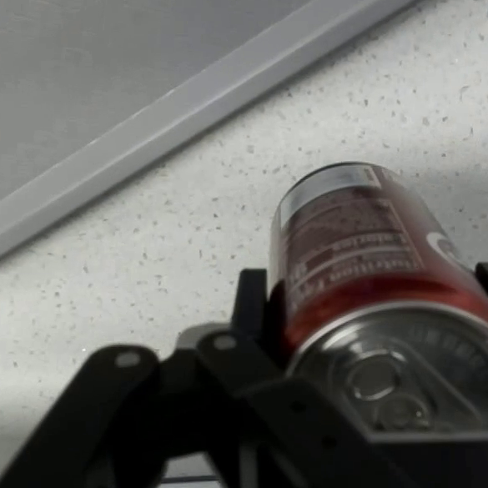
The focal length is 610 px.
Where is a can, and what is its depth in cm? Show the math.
Pixel: (397, 329)
Endpoints: (284, 315), (482, 289)
Apparent size = sqrt((482 - 284)**2 + (315 - 289)**2) = 200 px
Physical size ~ 4.4 cm
Distance = focal length * physical size / apparent size = 610 * 4.4 / 200 = 13.4 cm
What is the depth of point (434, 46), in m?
0.279
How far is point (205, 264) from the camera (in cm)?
32.8
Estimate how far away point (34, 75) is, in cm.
28.0
